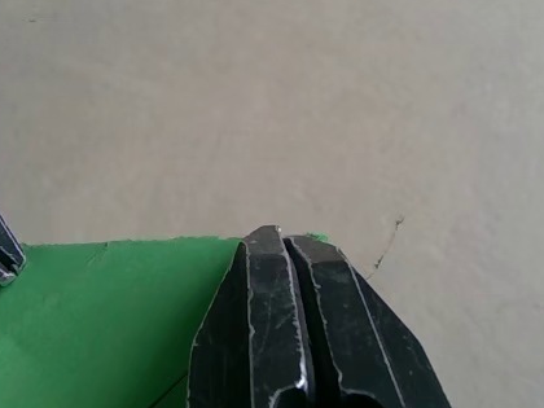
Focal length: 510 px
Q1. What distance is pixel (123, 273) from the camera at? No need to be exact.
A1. approx. 10 centimetres

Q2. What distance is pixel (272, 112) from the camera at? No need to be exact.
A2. approx. 13 centimetres

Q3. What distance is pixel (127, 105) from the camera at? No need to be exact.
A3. approx. 13 centimetres

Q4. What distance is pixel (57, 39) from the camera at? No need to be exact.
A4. approx. 14 centimetres

